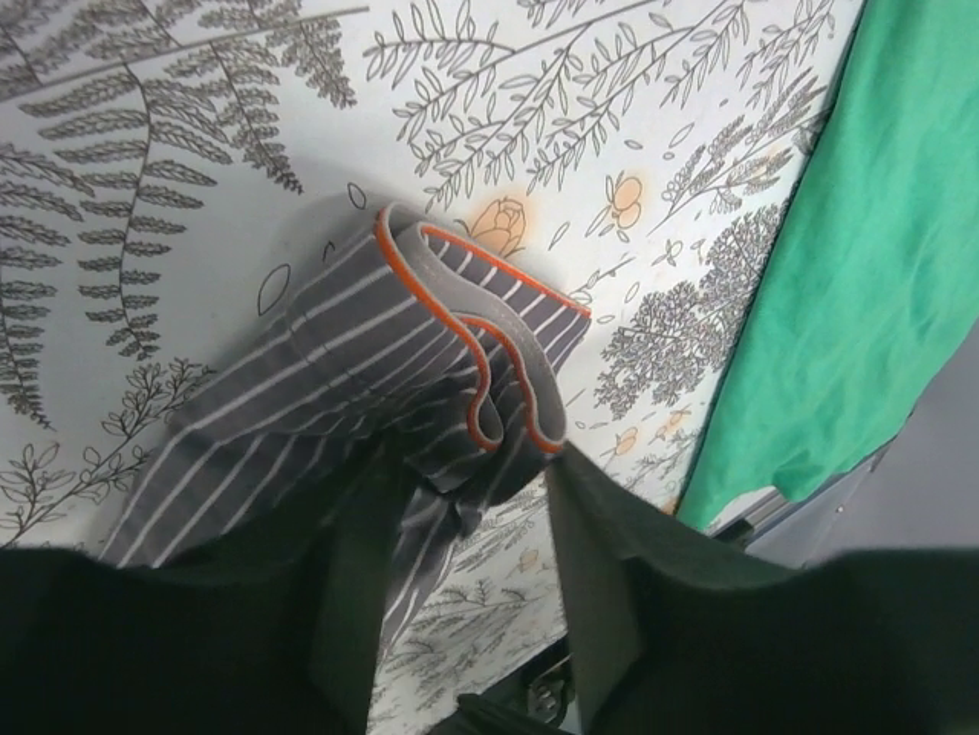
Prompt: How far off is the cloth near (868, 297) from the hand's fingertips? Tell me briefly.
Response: 20.7 cm in a straight line.

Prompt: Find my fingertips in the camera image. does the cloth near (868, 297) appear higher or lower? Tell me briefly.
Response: The cloth near (868, 297) is higher in the camera image.

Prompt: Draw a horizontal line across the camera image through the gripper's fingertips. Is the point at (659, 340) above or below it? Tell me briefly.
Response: The point at (659, 340) appears above the gripper's fingertips in the camera image.

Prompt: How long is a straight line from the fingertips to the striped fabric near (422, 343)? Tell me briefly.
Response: It's 4.1 cm.

